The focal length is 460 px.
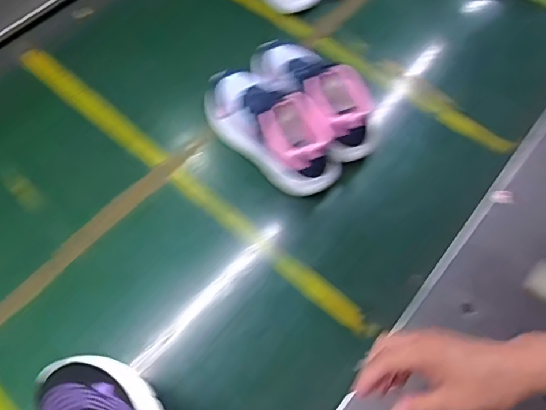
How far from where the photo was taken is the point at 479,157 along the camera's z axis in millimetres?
705

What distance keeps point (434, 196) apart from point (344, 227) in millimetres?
136

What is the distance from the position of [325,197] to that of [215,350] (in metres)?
0.264

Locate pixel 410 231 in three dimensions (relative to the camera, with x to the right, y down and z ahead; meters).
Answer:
(0.193, 0.035, 0.670)

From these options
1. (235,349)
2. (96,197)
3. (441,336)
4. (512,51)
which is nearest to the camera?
(441,336)

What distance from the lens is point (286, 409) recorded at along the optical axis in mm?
563

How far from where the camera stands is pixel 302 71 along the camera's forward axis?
0.670m

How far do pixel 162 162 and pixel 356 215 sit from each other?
0.969ft

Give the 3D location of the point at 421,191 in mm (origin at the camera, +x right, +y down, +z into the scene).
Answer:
(213, -22, 683)

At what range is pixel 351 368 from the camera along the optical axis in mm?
568

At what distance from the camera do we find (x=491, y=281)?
597mm

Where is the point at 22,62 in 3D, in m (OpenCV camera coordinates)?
(-0.421, -0.240, 0.740)

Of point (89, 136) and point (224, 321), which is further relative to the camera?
point (89, 136)

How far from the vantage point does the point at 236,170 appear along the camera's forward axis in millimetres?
702

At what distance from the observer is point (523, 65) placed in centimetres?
113.1

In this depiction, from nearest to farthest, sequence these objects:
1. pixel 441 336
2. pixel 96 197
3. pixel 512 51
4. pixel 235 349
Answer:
pixel 441 336
pixel 235 349
pixel 96 197
pixel 512 51

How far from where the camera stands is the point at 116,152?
2.274ft

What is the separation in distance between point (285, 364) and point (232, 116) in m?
0.345

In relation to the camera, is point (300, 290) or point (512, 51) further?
point (512, 51)

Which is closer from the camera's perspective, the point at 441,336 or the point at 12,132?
the point at 441,336

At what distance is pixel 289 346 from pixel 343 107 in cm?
33.6

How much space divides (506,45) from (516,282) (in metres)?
0.713

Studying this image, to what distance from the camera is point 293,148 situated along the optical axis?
2.025 feet
